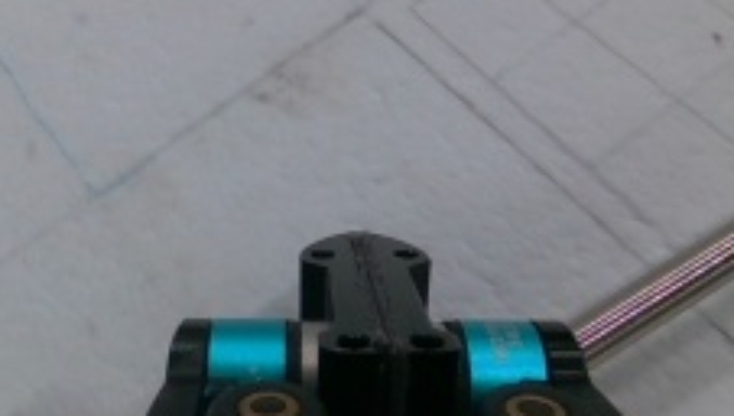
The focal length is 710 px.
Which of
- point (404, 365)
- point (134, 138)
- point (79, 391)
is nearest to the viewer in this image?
point (404, 365)

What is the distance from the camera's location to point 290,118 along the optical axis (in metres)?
0.132

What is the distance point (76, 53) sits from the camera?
5.72 inches

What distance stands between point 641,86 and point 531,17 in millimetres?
24

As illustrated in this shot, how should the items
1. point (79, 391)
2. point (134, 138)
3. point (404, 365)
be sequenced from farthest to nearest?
point (134, 138) → point (79, 391) → point (404, 365)

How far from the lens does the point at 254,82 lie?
0.137 meters

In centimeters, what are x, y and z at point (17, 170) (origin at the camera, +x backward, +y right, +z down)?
(-13.2, -6.8, -0.7)

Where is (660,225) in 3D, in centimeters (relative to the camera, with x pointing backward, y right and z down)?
(-11.6, 4.5, 0.3)

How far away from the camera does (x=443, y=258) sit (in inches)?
4.57

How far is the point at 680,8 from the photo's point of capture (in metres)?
0.136

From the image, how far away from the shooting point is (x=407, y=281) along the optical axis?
0.290 ft

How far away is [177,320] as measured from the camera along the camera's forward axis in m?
0.115

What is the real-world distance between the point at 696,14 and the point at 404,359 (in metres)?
0.095

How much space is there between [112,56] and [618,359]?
111 millimetres

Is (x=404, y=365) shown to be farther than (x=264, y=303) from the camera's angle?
No

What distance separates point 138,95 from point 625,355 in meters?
0.099

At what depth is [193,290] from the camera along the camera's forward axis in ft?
0.384

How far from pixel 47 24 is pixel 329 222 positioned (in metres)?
0.082

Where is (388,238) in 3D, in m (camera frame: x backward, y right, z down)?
(-0.106, 0.003, 0.005)

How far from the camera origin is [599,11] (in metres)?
0.137

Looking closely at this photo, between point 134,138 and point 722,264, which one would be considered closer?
point 722,264

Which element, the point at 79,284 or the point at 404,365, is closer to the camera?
the point at 404,365
